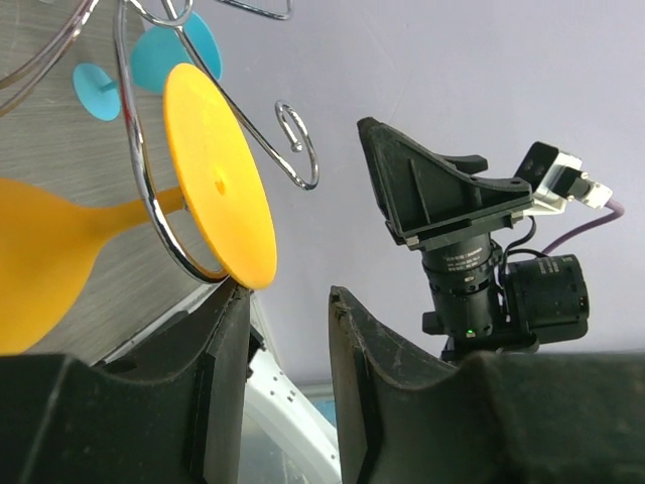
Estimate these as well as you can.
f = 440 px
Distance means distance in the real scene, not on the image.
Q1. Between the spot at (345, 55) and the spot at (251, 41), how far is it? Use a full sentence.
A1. The distance from the spot at (251, 41) to the spot at (345, 55) is 15.4 cm.

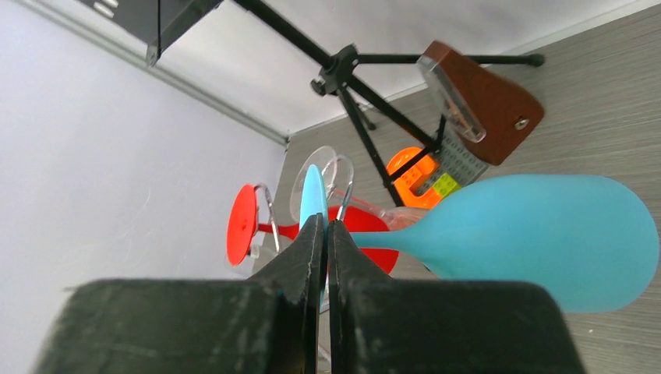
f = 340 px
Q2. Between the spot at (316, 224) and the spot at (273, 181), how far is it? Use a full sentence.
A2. The distance from the spot at (273, 181) to the spot at (316, 224) is 94.7 cm.

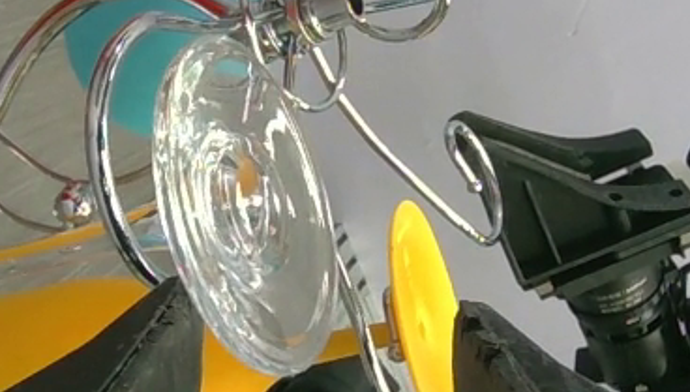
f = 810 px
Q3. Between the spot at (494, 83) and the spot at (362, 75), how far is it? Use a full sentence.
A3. The distance from the spot at (362, 75) to the spot at (494, 83) is 13.5 cm.

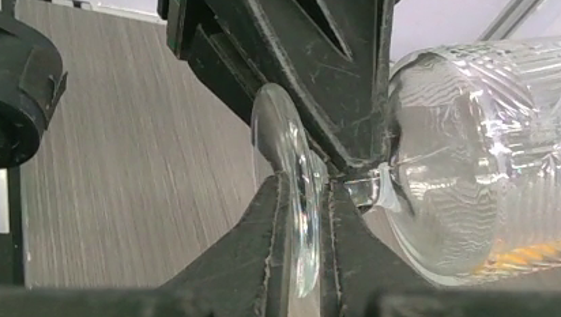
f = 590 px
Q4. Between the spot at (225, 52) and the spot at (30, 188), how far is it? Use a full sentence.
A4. The distance from the spot at (30, 188) to the spot at (225, 52) is 32.5 cm.

